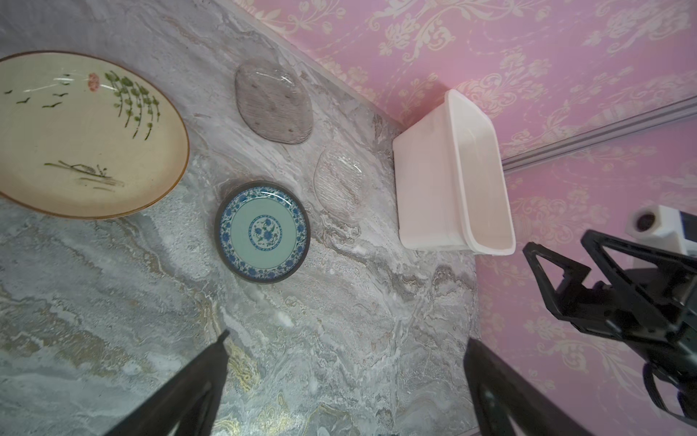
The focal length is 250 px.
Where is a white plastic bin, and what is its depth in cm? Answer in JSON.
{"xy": [453, 209], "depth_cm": 47.2}
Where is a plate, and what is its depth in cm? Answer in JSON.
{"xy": [95, 138], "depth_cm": 29.0}
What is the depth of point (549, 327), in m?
0.673
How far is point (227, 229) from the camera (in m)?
0.358
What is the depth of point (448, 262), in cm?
71.0
